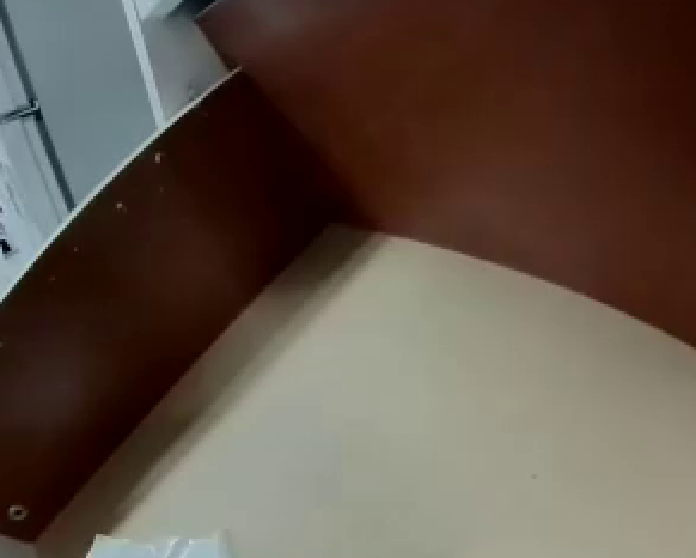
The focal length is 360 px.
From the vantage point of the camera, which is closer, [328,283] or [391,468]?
[391,468]

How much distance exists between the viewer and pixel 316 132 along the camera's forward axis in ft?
0.59

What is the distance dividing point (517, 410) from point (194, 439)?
0.427 ft

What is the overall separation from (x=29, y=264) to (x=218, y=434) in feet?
0.36

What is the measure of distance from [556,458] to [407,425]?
0.159 ft

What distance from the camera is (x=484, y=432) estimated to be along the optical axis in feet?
0.37

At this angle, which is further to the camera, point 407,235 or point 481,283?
point 407,235

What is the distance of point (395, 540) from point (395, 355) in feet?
0.23

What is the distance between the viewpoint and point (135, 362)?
15.4 centimetres

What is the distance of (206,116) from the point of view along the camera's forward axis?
16.1cm

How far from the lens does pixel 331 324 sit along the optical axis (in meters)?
0.17

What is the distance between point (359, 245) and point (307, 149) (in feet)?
0.18

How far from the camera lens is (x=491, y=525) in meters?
0.09

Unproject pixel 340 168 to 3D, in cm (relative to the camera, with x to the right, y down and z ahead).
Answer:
(-0.2, -5.4, 18.9)

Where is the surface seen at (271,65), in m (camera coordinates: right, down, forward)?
(-0.028, -0.096, 0.161)

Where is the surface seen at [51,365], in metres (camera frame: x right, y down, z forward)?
(-0.131, 0.031, 0.123)

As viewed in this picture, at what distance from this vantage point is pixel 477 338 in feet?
0.46

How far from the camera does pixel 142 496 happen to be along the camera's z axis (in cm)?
12.4

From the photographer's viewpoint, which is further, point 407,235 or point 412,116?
point 407,235

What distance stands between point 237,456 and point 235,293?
0.297 ft

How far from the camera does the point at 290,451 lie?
4.91 inches
